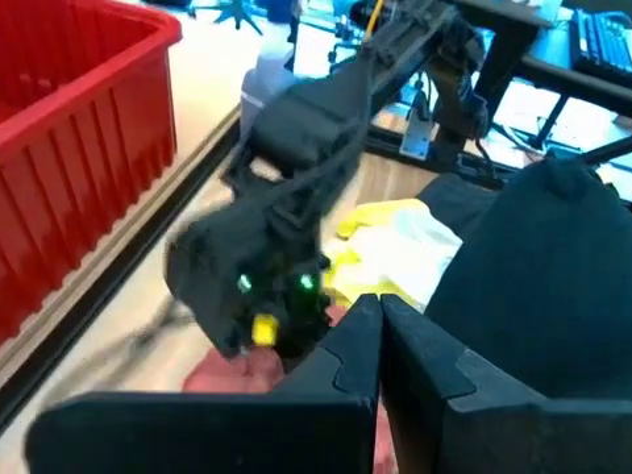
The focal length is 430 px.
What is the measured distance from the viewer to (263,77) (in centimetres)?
64.7

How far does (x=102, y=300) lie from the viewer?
19.16 inches

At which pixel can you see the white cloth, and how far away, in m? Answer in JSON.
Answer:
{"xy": [421, 244], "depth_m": 0.468}

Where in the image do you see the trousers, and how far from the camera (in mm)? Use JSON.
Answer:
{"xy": [573, 303], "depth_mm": 327}

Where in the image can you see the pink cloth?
(231,375)

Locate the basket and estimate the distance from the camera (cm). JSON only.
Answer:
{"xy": [33, 171], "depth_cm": 38.3}

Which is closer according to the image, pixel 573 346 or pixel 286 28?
pixel 573 346

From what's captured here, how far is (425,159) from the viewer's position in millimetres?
756

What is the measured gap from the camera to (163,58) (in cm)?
53.8

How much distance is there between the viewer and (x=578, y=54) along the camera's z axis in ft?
2.916

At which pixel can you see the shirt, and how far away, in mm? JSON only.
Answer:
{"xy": [368, 269], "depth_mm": 465}

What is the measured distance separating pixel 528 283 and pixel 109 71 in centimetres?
44.8

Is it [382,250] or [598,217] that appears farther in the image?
[382,250]

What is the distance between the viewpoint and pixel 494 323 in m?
0.368

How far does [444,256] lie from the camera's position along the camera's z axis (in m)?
0.468

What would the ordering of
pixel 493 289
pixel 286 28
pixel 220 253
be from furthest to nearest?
pixel 286 28 → pixel 493 289 → pixel 220 253

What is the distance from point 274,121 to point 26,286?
309mm

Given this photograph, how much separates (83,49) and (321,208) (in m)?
0.492

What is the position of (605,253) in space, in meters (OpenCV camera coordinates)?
(0.221, 0.012, 0.310)

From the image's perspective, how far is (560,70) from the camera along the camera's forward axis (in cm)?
89.0

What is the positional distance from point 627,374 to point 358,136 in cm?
27.6

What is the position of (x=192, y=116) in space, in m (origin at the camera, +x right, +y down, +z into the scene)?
(-0.214, -0.211, 0.760)
